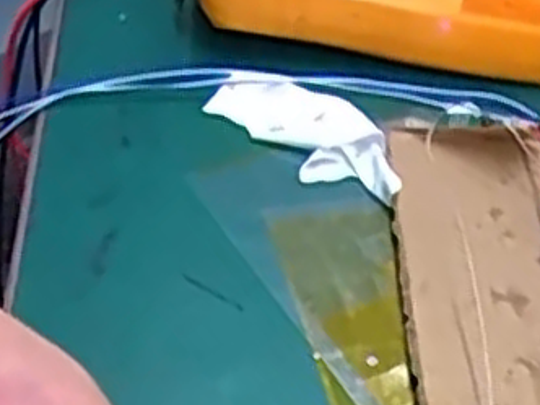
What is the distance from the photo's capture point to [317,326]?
1.222ft

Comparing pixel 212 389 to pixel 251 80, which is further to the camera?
pixel 251 80

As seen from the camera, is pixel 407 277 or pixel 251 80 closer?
pixel 407 277

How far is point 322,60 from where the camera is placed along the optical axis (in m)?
0.479

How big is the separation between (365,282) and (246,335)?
0.161 ft

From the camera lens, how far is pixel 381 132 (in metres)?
0.441

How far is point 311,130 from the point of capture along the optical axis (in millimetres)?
450

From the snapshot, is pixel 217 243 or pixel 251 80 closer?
pixel 217 243

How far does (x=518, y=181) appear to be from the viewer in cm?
42.4

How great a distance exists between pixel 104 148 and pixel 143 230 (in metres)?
0.052

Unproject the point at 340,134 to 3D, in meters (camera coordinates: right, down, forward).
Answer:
(0.030, -0.029, 0.446)

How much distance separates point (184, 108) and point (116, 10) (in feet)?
0.267

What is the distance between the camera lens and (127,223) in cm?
40.6

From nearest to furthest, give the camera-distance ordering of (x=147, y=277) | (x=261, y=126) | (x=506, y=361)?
(x=506, y=361) < (x=147, y=277) < (x=261, y=126)

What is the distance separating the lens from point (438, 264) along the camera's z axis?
38.2cm

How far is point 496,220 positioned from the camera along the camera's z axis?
1.327 feet

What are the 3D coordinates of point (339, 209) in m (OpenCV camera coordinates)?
(0.028, 0.003, 0.417)

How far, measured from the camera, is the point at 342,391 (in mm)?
350

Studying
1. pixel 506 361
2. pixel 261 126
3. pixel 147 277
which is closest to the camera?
pixel 506 361

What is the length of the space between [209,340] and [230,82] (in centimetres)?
14.3

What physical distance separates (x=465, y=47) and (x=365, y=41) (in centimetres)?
4.7

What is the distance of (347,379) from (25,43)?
268mm

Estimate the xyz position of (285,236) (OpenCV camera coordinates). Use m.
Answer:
(0.006, 0.013, 0.403)
